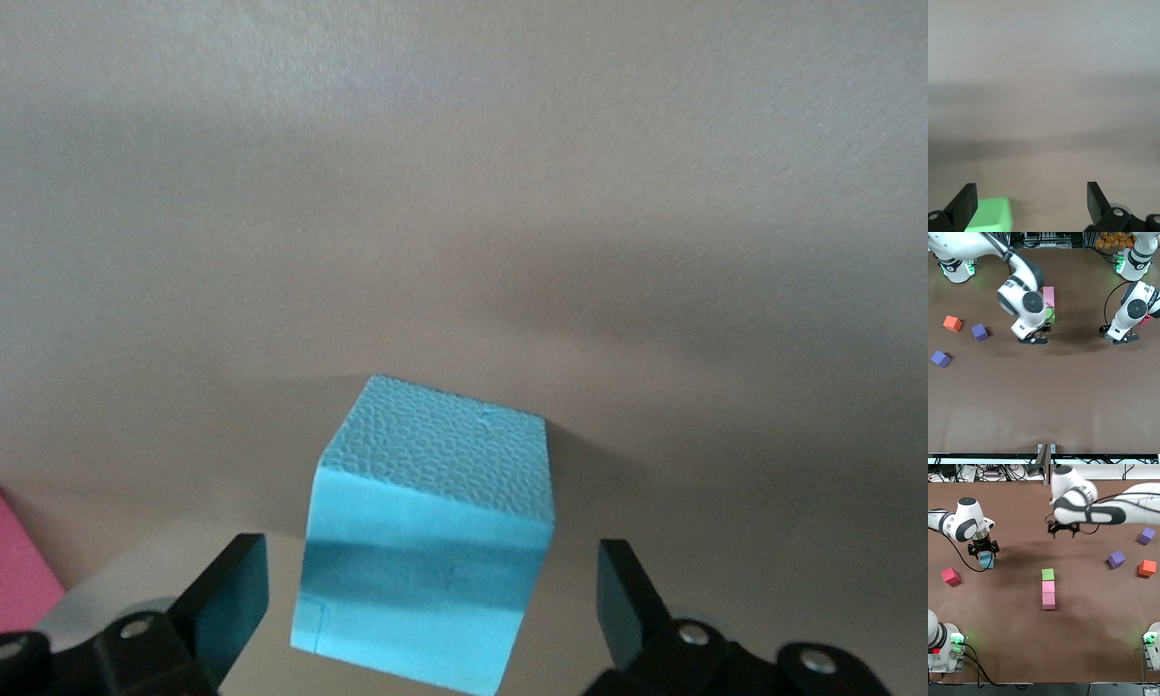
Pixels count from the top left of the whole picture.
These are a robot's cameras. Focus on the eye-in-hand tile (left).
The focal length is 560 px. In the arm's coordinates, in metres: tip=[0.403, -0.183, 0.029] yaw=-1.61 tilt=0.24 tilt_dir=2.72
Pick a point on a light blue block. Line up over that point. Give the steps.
Light blue block: pixel (426, 538)
Where the gripper would land: (433, 566)
Error right in the image ≈ 0.003 m
Error up in the image ≈ 0.026 m
Image right, in the arm's axes = (cos(yaw), sin(yaw)) = (cos(-1.61), sin(-1.61)) = (-0.039, -0.999)
Image up, in the arm's axes = (-sin(yaw), cos(yaw)) = (0.999, -0.039)
Move = error right * image right + error up * image up = 0.003 * (-0.039, -0.999) + 0.026 * (0.999, -0.039) = (0.026, -0.004) m
Target = tip + move = (0.403, -0.183) + (0.026, -0.004) = (0.429, -0.187) m
Distance to move = sqrt(0.026^2 + (-0.004)^2) = 0.026 m
Lined up already (within 0.02 m)? 0.026 >= 0.02, so no
